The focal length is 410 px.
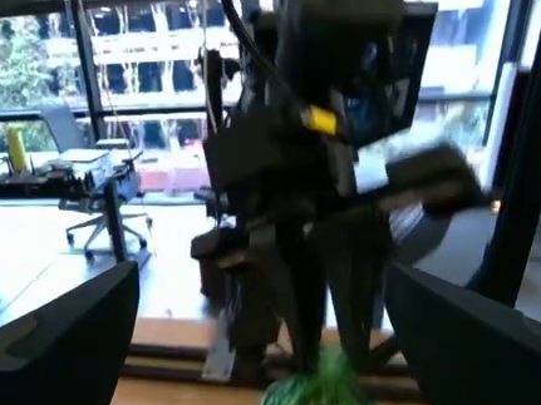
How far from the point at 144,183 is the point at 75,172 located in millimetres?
1594

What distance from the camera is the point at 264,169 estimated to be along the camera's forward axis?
0.223m

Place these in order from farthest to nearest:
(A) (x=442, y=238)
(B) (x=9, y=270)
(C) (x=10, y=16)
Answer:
(C) (x=10, y=16) → (B) (x=9, y=270) → (A) (x=442, y=238)

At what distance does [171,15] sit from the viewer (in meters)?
3.071

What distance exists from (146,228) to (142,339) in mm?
2532

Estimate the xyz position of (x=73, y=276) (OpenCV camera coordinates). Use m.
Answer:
(-1.332, 0.501, 2.600)

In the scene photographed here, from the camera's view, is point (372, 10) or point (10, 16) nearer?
point (372, 10)

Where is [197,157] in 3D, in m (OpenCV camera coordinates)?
(-0.637, -0.391, 3.484)

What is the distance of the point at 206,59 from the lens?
1.076 m

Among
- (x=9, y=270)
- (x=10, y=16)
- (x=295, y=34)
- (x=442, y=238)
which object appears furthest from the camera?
(x=10, y=16)

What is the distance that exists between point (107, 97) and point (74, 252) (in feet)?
4.380

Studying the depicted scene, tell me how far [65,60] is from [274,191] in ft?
11.709

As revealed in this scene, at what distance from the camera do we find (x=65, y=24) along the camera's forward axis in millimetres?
3063

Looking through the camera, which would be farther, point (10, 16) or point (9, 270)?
point (10, 16)

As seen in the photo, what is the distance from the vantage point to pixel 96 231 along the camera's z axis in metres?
2.995

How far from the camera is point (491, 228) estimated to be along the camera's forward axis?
1.131 meters

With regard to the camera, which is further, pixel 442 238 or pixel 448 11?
pixel 448 11

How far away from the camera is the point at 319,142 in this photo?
0.225m

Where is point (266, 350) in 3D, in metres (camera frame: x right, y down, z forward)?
(-0.009, 0.274, 0.752)

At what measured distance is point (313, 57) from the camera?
0.789 ft

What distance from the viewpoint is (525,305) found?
2.259 m

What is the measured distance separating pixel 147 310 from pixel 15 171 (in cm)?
106.0

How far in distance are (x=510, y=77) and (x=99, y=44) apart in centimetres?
283.0
